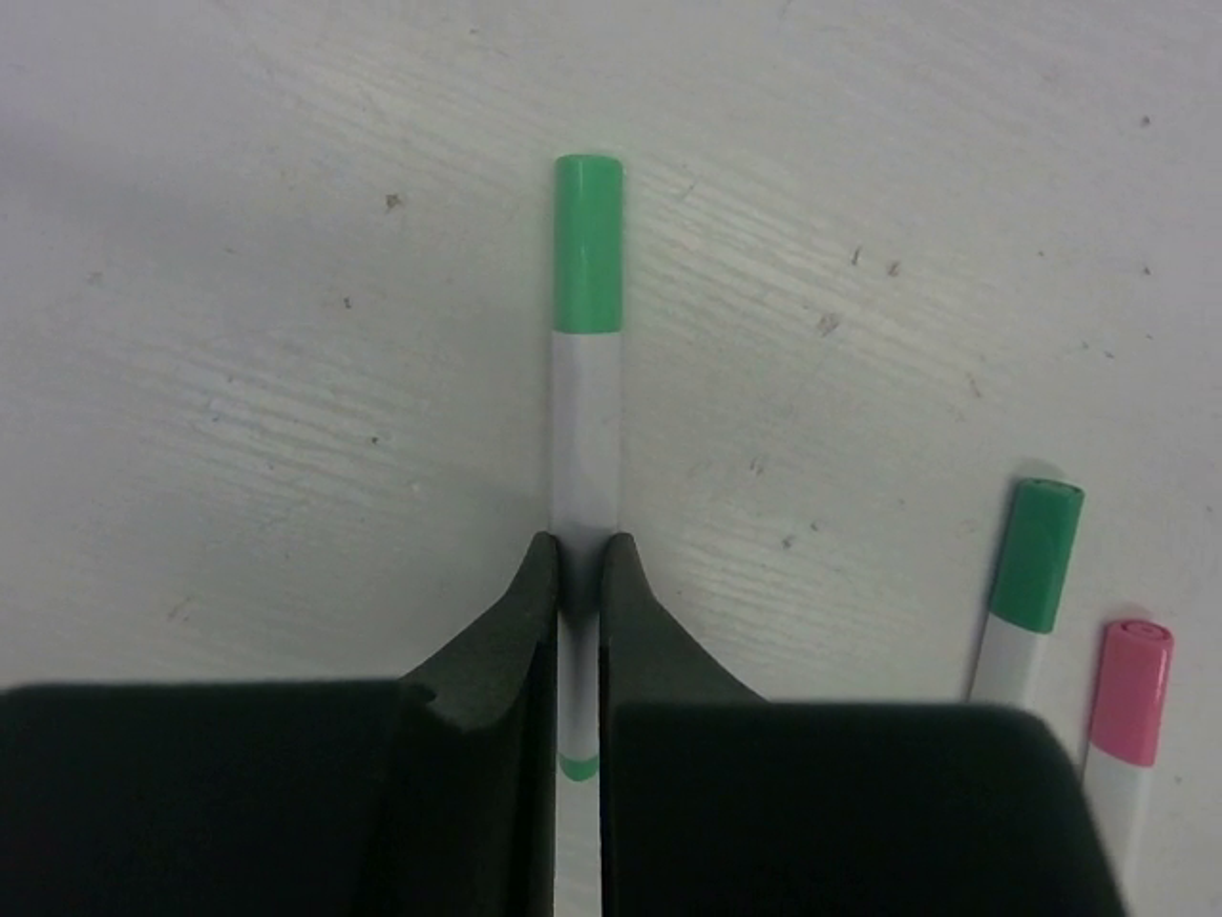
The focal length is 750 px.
How long is the pink cap seen at [1135, 667], as best you can tell? (in inches) Leave out the unit.
Answer:
1.2
Give an estimate of the overall length of the green cap seen at [1045, 507]. (in inches) Leave out the unit.
Answer:
1.2
Compute the depth of the pink cap seen at [1135, 667] in camera coordinates. (in inches) Leave out the unit.
Answer:
6.3
